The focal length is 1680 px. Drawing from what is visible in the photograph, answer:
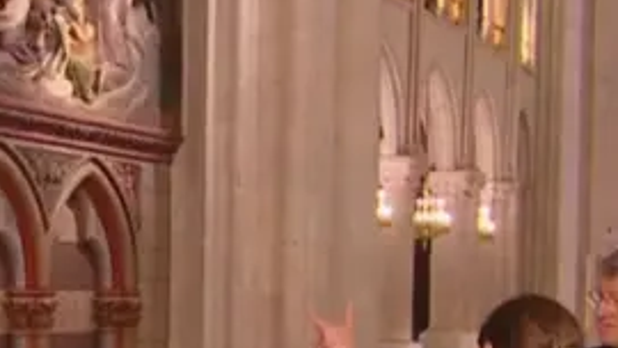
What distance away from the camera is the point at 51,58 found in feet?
27.8

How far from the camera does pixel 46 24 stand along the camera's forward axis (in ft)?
27.6

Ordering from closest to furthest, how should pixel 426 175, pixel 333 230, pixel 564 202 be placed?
pixel 333 230 → pixel 564 202 → pixel 426 175

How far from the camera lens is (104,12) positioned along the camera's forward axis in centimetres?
895

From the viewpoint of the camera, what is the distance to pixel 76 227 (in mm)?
8957

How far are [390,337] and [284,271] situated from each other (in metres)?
17.3

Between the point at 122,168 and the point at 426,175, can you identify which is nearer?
the point at 122,168

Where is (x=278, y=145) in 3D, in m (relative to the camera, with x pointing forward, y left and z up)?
(9.45, 0.17, 0.16)

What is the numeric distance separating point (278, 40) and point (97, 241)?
154 centimetres

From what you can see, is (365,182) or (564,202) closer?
(365,182)

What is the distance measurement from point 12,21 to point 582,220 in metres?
6.63

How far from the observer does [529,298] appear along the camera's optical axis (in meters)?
2.96

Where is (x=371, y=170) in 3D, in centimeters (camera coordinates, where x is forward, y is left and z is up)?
(989, -37, 2)

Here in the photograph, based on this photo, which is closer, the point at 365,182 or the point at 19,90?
the point at 19,90

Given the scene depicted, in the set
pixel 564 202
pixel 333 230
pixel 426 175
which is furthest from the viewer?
pixel 426 175

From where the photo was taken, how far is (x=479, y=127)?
3157cm

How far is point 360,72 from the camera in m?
9.81

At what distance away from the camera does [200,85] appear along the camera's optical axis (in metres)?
9.50

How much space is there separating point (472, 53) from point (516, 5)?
2.43 meters

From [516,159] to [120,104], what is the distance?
2390cm

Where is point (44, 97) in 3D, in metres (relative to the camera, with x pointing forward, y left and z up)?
(8.37, 1.32, 0.38)

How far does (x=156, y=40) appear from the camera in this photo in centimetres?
942

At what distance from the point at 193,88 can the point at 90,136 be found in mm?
958
